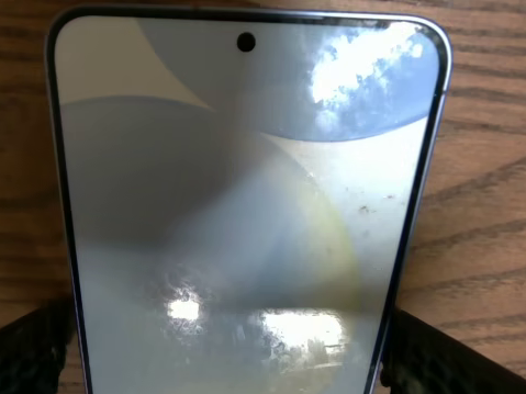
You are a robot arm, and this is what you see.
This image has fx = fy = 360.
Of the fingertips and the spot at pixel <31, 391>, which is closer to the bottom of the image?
The spot at pixel <31, 391>.
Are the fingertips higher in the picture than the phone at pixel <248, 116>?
No.
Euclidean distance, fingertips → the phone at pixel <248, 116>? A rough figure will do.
0.06 meters.
